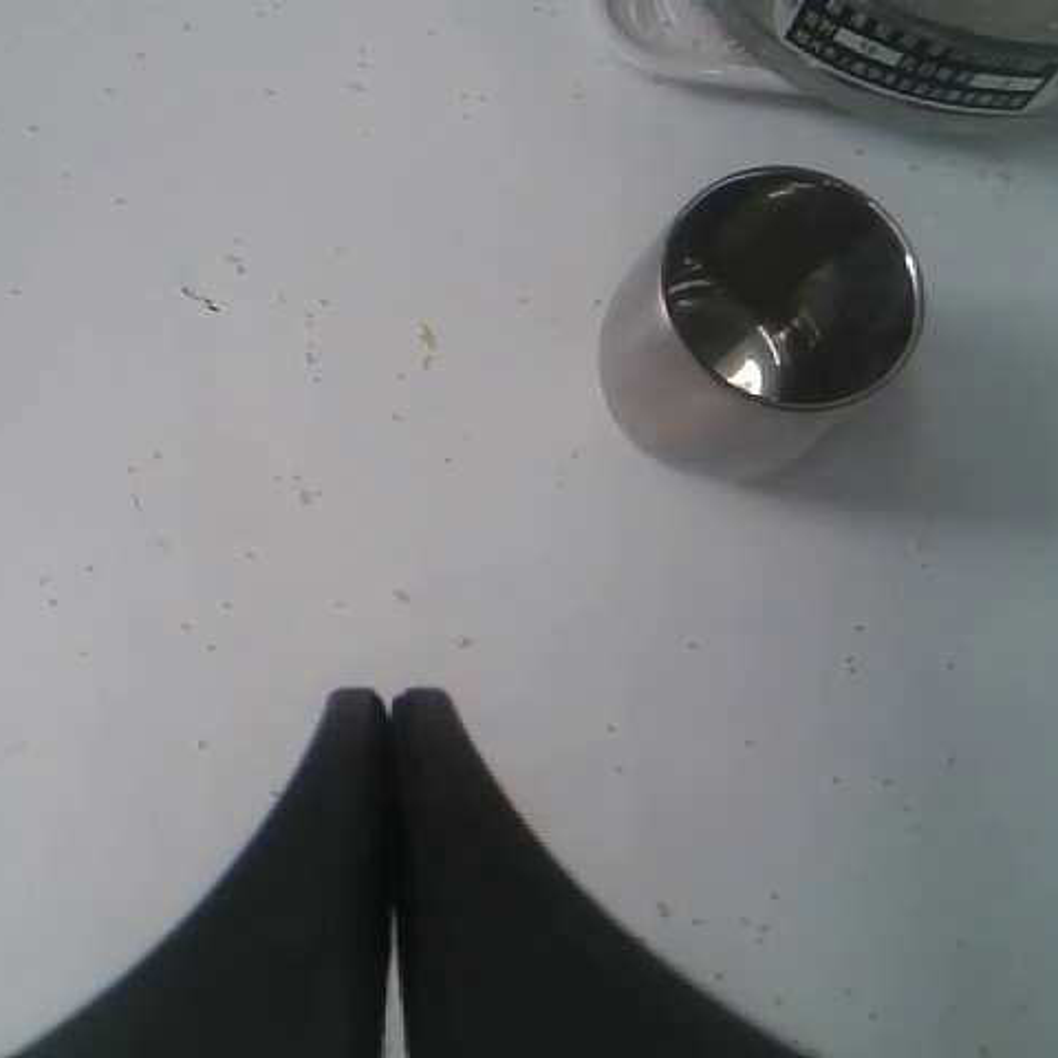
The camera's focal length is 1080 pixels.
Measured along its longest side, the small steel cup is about nine centimetres.
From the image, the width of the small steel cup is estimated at six centimetres.
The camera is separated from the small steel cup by thirty-three centimetres.
